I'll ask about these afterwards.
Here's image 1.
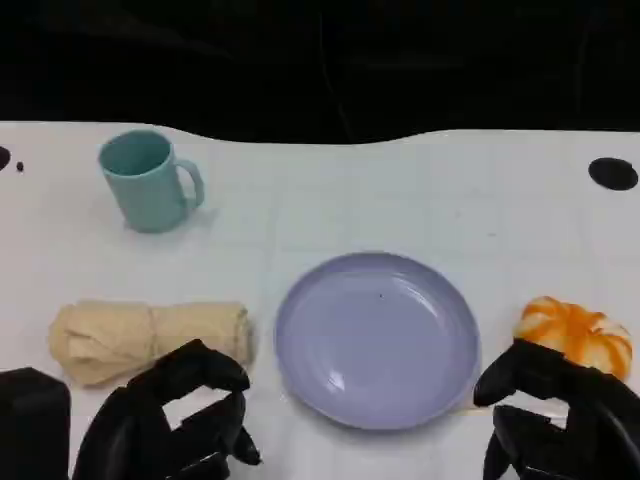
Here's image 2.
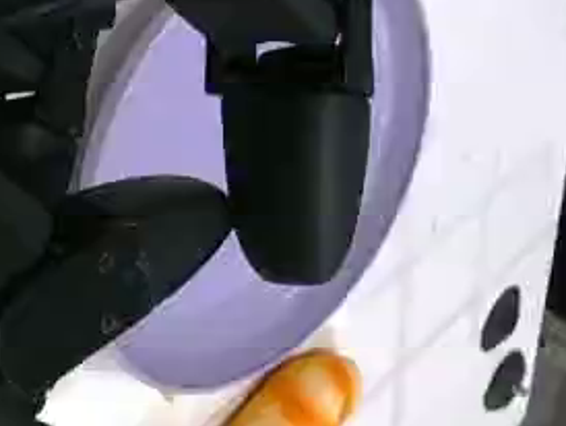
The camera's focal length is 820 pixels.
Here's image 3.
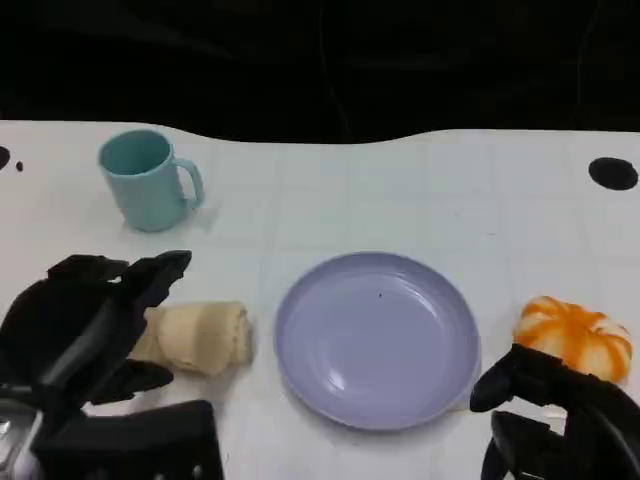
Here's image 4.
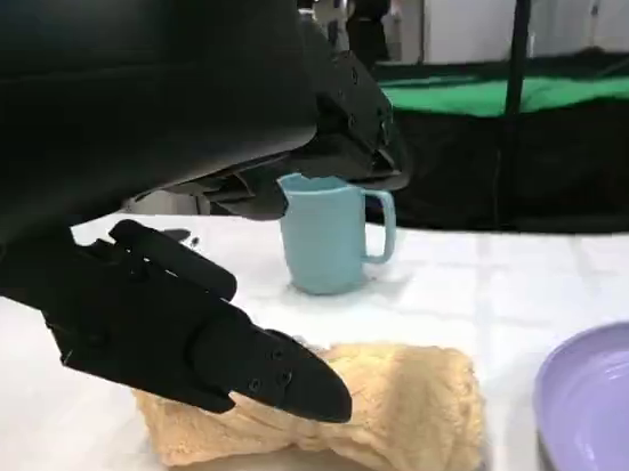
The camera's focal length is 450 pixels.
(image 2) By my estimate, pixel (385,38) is 36.4 cm from the camera.
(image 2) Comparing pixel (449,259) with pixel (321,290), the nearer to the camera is pixel (321,290).
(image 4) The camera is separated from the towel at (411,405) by 20.2 cm.
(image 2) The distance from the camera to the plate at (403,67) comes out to 37.2 cm.
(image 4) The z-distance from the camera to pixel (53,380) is 32.6 cm.
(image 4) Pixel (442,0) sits 164.2 cm from the camera.
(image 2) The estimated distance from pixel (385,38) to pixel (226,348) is 15.7 cm.
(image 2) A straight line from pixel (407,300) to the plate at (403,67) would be 18.7 cm long.
